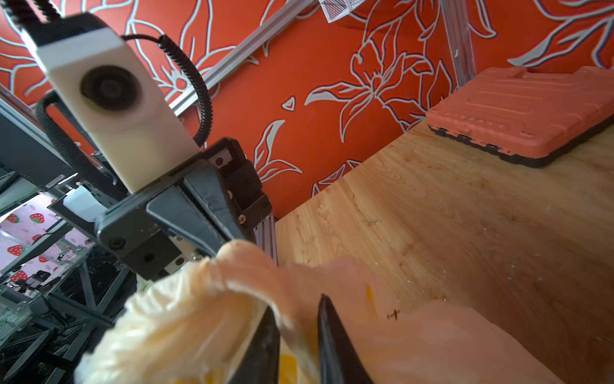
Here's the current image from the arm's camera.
Query: Quick sanity check: pixel 536,237 more than 8.9 in out from the camera?
A) Yes
B) No
Result: A
Query: What is the distance between the camera and pixel 105,71?
A) 14.6 in
B) 4.0 in
C) 2.1 in
D) 7.6 in
Result: B
Query: Estimate how far from the lens pixel 163,59 is.
A) 30.3 in
B) 10.3 in
C) 21.1 in
D) 14.7 in
Result: C
Query: Relative to the camera, is pixel 369,45 farther off than pixel 496,76?
A) Yes
B) No
Result: A
